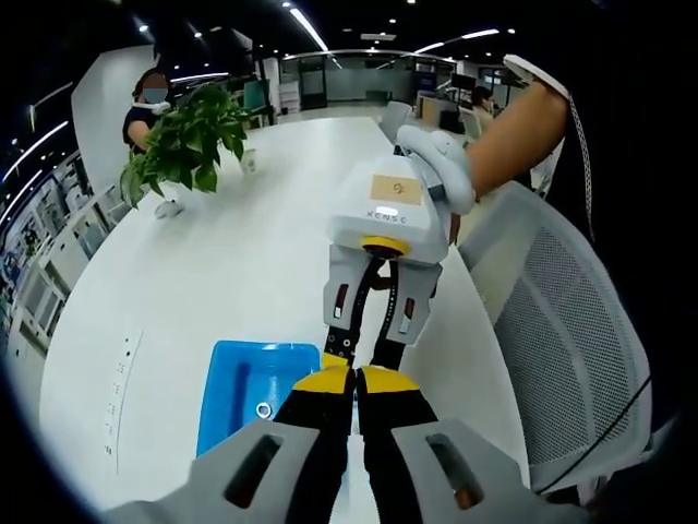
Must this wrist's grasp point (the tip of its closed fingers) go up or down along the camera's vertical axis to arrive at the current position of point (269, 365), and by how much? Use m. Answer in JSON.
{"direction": "down", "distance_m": 0.063}

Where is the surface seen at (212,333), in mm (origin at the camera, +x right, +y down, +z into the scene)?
(-205, 102, 277)

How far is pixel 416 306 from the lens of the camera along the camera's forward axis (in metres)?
0.162

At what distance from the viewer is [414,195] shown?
108 millimetres

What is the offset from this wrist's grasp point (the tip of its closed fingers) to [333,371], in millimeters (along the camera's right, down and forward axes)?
(-14, -5, -11)

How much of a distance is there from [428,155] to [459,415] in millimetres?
256

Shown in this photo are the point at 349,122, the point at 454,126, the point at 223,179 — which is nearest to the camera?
the point at 223,179

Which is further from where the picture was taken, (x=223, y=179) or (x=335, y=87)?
(x=335, y=87)

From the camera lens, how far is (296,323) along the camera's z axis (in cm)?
29.3

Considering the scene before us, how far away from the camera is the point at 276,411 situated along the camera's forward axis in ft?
0.677

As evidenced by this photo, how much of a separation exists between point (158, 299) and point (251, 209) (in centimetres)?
30.4

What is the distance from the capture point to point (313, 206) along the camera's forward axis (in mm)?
500

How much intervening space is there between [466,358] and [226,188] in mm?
748

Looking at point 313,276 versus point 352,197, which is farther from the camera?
point 313,276

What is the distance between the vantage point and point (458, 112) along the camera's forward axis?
3.838 metres

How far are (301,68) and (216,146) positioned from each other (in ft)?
22.058

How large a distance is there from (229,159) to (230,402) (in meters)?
1.000

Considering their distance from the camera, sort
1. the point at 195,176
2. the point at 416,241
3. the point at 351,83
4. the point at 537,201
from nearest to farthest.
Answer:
the point at 416,241 → the point at 537,201 → the point at 195,176 → the point at 351,83

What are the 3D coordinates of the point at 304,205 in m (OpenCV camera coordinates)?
(-0.112, -0.130, 0.507)

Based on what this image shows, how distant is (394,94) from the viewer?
5084mm

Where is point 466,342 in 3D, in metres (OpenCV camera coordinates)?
(0.147, 0.104, 0.263)

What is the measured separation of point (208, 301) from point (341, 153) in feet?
2.215

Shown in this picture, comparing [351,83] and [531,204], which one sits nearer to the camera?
[531,204]

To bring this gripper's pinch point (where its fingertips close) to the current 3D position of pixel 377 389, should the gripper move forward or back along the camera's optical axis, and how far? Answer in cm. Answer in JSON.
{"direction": "back", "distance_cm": 3.2}

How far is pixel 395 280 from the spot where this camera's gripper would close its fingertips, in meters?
0.077

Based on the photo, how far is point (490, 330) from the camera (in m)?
0.271

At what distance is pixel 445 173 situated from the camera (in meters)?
0.106
